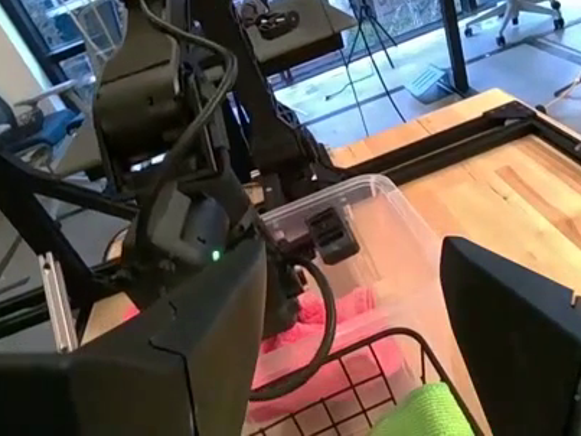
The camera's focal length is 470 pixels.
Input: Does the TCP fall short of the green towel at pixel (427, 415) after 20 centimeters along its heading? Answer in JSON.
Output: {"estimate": false}
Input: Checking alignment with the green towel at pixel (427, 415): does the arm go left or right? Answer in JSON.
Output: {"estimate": "right"}
